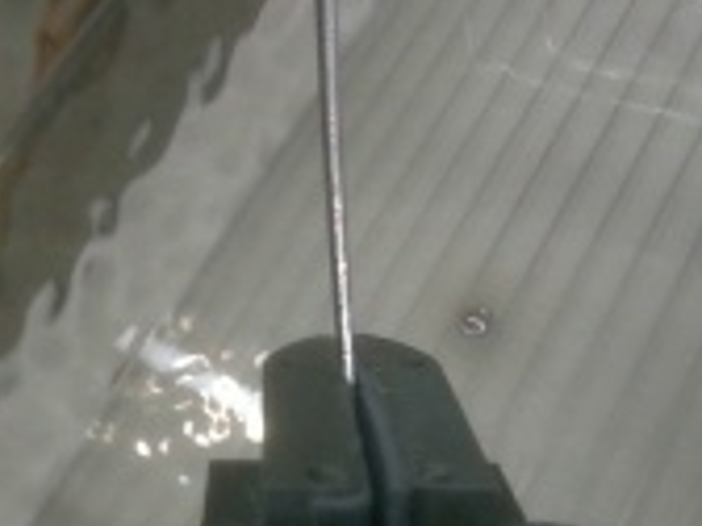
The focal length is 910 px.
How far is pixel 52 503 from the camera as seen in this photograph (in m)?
0.210

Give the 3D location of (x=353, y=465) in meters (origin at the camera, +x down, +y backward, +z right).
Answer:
(0.018, -0.081, 0.000)

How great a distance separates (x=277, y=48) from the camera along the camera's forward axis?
9.51 inches

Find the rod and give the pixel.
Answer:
(332, 98)

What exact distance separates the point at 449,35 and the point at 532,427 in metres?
0.120

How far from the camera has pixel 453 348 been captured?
0.211 meters

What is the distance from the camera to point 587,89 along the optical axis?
0.243 m

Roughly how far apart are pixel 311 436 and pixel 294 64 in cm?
18.1

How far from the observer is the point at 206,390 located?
0.718ft

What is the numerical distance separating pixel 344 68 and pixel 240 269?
0.069 m

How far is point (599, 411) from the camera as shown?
19.6cm

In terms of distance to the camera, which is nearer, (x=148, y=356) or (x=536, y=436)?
(x=536, y=436)

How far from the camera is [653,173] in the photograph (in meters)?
0.225

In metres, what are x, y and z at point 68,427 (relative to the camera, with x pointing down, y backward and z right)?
(0.040, -0.212, -0.068)

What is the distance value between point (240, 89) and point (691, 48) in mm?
114

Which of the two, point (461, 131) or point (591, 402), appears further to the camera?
point (461, 131)

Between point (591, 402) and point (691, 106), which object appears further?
point (691, 106)

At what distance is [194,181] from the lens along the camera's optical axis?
0.226m
